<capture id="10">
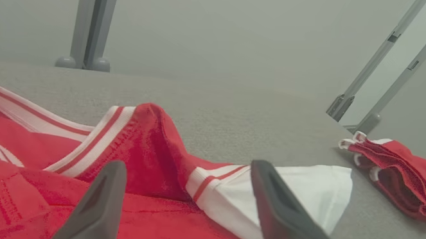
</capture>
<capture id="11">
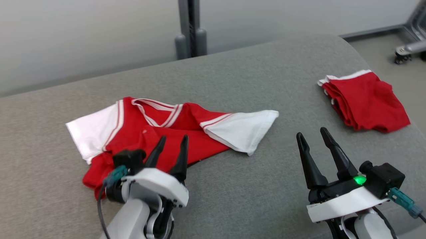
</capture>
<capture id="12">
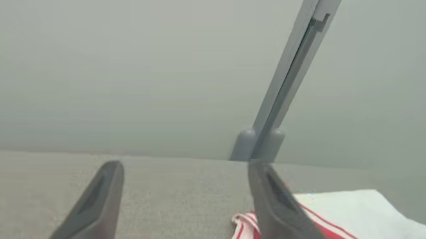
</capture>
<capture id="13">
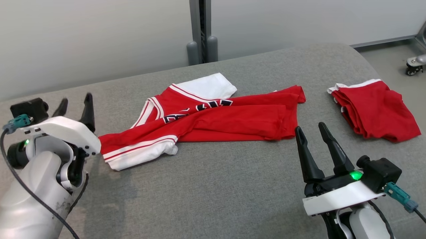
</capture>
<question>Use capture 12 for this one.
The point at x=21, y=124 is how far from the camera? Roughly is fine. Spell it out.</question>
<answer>Fifty-three centimetres</answer>
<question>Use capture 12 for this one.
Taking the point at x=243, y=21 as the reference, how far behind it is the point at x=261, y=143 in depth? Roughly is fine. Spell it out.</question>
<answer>Nineteen centimetres</answer>
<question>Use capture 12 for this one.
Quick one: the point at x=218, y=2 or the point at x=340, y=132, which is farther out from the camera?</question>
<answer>The point at x=340, y=132</answer>
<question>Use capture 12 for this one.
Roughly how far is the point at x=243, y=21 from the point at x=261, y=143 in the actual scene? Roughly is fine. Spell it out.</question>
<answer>Twenty-nine centimetres</answer>
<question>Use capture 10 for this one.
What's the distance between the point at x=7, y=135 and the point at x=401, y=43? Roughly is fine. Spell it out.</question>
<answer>One hundred eleven centimetres</answer>
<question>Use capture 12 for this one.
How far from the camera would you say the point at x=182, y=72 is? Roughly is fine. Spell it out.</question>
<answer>Fifty-six centimetres</answer>
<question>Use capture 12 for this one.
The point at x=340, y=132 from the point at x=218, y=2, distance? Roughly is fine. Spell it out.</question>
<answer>Forty-four centimetres</answer>
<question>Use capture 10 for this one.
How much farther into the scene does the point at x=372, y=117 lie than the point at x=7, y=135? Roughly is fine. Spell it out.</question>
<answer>Eighty-two centimetres</answer>
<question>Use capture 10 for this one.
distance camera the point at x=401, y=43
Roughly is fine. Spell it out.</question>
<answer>One hundred two centimetres</answer>
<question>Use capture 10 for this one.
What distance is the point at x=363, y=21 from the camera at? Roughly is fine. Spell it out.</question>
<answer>Ninety-eight centimetres</answer>
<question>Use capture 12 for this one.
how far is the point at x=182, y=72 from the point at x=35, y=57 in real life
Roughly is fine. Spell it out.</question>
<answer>Twenty-four centimetres</answer>
